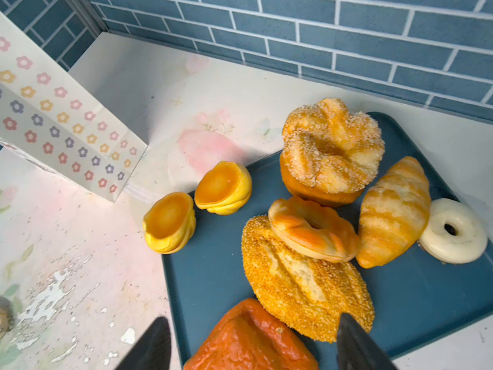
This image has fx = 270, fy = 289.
Operator: To place a cup beside the round bun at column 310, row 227 on the side away from the croissant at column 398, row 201, should it go right or left of the round bun in the image?
Robot: left
Operator: Which direction, left or right, would the croissant need to go to end up on the other side of the round bun as seen by the camera?
Robot: left
Operator: Which side of the dark teal tray at column 430, row 297 would you tap to send it toward the middle of the picture, right or left?
Robot: right
